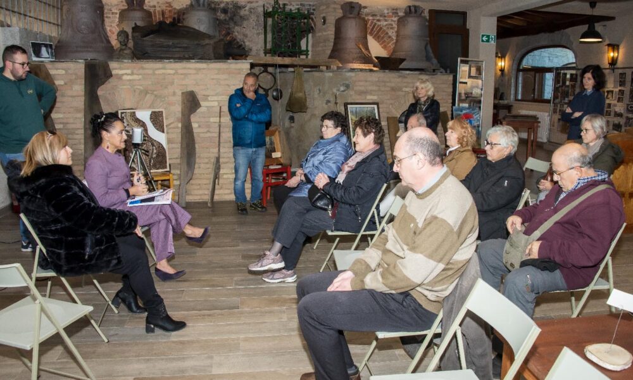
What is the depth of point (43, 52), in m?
6.578
